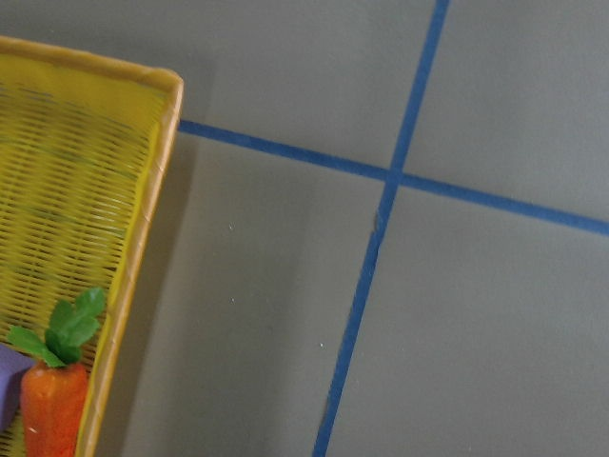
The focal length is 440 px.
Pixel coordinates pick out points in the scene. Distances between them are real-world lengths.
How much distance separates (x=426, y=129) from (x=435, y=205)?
0.06 meters

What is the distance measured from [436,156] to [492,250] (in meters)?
0.08

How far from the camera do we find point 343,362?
0.34m

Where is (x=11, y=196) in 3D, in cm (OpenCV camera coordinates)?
(-23.4, -2.4, 34.9)

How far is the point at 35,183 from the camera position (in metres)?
0.35

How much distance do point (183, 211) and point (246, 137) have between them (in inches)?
3.04

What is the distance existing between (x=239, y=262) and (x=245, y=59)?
159 millimetres

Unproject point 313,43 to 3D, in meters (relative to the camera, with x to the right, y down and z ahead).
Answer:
(0.006, -0.143, 0.342)

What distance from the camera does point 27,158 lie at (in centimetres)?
34.9

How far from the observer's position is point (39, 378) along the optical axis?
0.31 m

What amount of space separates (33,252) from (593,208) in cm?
43.3

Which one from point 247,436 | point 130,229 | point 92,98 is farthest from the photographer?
point 247,436

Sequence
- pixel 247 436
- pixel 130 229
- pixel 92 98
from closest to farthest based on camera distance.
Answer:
pixel 130 229, pixel 92 98, pixel 247 436

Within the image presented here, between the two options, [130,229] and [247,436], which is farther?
[247,436]

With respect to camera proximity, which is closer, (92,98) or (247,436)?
(92,98)

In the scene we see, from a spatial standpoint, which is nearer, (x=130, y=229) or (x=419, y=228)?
(x=130, y=229)

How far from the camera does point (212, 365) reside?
0.35 m

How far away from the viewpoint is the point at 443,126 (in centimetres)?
33.5

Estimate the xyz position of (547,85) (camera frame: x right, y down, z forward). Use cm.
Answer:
(18.2, -10.7, 33.0)

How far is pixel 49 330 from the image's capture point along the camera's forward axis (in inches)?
12.84

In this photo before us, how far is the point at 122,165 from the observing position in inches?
13.60

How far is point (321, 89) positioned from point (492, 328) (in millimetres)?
226

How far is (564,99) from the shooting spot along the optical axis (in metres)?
0.33
